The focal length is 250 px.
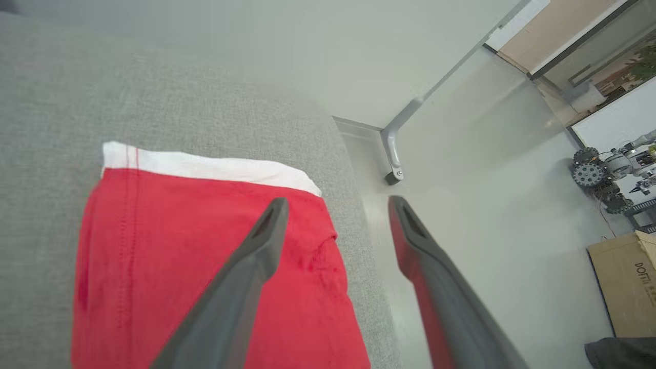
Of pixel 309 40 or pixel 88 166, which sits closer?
pixel 88 166

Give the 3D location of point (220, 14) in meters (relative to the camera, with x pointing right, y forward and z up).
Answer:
(-0.218, 0.512, 0.349)

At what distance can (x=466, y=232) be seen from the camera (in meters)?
1.097

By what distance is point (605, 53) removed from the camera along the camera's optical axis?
2927mm

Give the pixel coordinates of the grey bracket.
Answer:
(391, 140)

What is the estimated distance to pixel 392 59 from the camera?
0.677 m

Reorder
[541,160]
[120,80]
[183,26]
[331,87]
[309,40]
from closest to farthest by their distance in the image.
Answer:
[120,80] < [183,26] < [309,40] < [331,87] < [541,160]

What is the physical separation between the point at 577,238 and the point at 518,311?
1073mm

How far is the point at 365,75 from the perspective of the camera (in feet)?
2.335

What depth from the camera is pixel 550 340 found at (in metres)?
1.027

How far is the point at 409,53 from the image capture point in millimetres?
667

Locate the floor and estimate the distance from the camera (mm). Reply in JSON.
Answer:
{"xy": [487, 204], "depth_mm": 1315}

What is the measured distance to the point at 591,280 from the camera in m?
1.437

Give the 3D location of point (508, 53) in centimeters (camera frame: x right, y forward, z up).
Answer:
(232.3, 314.9, 166.1)

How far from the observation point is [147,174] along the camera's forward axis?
0.564ft

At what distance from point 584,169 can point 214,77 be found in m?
2.976

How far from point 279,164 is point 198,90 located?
11.0cm

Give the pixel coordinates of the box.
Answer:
(626,277)

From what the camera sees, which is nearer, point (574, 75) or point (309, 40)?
point (309, 40)

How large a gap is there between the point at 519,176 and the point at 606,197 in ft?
4.113
